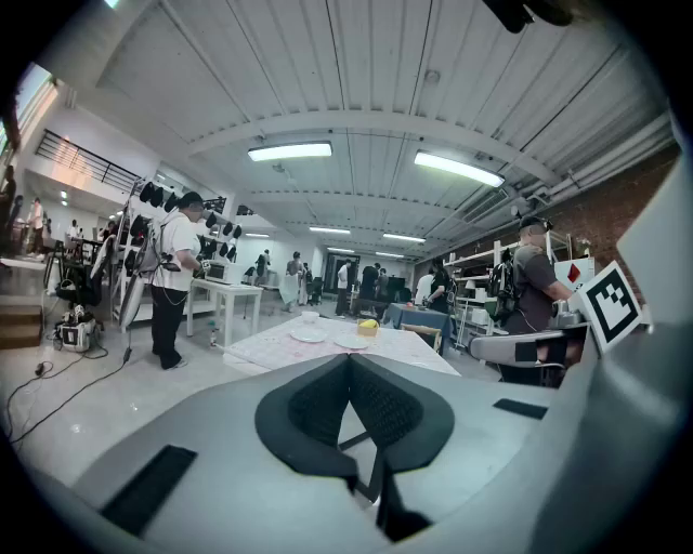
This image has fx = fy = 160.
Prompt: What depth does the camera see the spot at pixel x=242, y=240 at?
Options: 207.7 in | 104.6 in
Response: 207.7 in

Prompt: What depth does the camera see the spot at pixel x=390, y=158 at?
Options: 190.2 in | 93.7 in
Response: 93.7 in

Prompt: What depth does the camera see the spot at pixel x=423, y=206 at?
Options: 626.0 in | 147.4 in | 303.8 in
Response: 147.4 in

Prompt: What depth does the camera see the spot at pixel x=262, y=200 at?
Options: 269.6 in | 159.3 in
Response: 159.3 in

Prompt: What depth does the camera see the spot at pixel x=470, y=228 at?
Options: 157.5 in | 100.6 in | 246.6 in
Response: 157.5 in

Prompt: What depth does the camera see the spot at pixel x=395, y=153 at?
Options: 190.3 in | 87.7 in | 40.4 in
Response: 87.7 in

